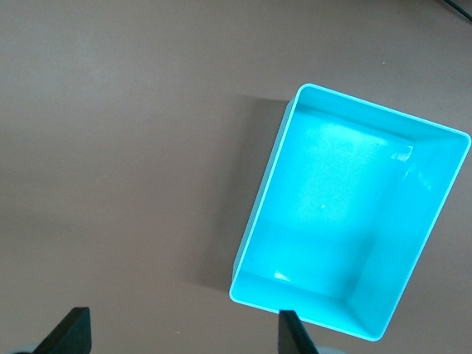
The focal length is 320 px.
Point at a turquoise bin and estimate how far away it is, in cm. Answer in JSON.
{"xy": [360, 174], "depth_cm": 52.8}
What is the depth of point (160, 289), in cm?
57.8
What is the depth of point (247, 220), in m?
0.550
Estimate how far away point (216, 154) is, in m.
0.531
